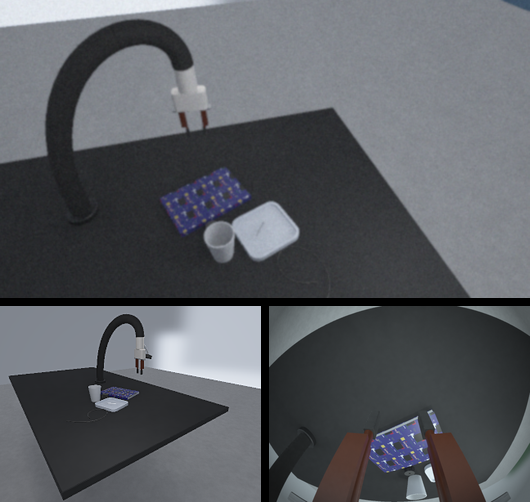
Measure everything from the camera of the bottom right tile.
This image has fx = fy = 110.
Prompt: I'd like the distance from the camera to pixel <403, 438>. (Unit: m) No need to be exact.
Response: It's roughly 0.27 m from the lens.

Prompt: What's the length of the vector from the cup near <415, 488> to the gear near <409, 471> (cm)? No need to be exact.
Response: About 8 cm apart.

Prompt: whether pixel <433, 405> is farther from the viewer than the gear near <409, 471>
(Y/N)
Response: N.

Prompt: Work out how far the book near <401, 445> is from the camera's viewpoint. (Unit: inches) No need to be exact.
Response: Depth: 11 in.

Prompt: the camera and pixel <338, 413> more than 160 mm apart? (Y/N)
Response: Y.

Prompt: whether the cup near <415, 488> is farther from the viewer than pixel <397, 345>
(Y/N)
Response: Y.

